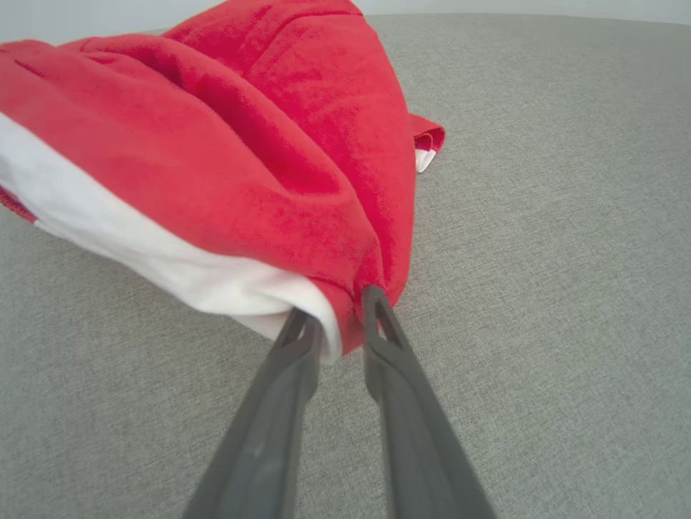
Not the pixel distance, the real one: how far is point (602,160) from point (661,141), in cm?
6.7
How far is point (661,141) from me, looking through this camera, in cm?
25.6
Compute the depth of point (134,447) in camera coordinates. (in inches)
4.9
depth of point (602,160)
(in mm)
237
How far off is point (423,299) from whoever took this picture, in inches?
6.6
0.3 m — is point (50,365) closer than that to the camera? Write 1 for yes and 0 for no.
1
